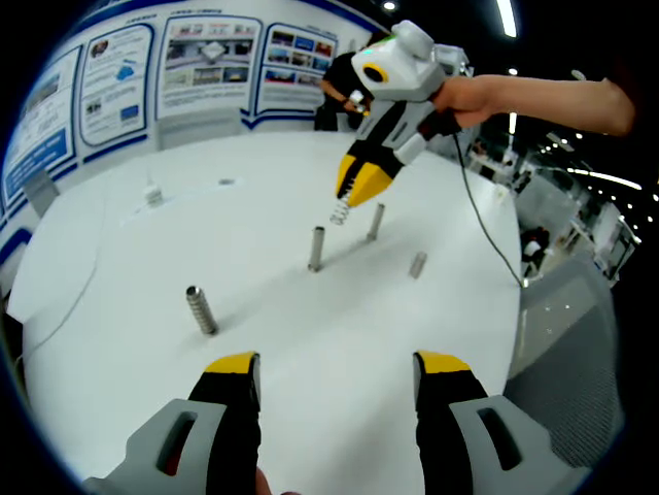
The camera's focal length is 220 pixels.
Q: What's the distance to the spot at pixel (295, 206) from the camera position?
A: It's 38.0 cm away.
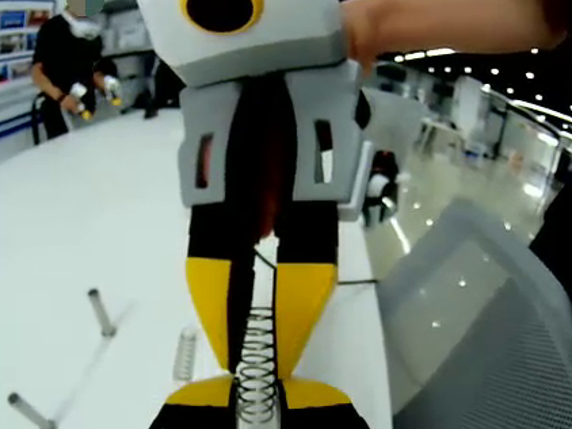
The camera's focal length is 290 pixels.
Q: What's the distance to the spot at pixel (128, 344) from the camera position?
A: It's 22.0 cm away.
